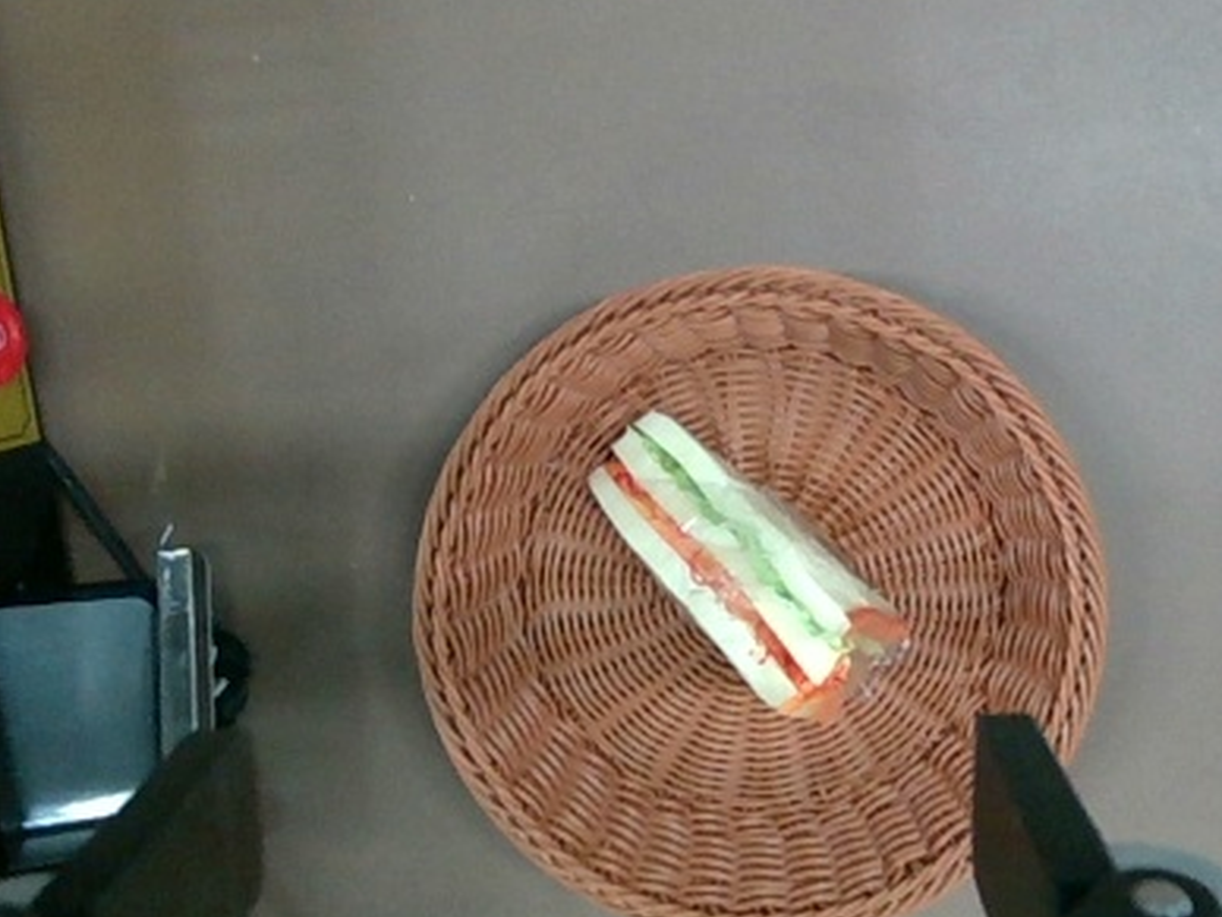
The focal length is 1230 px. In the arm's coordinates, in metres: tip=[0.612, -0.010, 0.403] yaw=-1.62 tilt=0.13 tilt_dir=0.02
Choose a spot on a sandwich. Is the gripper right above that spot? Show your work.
Sandwich: at (748, 565)
Where the gripper would land: (765, 415)
Offset right in the picture ~ -0.006 m
Offset up in the picture ~ -0.051 m
Picture right, in the arm's axes = (cos(yaw), sin(yaw)) = (cos(-1.62), sin(-1.62)) = (-0.049, -0.999)
Picture up, in the arm's axes = (-sin(yaw), cos(yaw)) = (0.999, -0.049)
Move = offset right * picture right + offset up * picture up = -0.006 * (-0.049, -0.999) + (-0.051) * (0.999, -0.049) = (-0.051, 0.008) m
New position = tip + move = (0.612, -0.010) + (-0.051, 0.008) = (0.561, -0.002) m
Distance to move = sqrt((-0.051)**2 + 0.008**2) = 0.052 m
Lined up (within 0.02 m)? 0.052 >= 0.02, so no
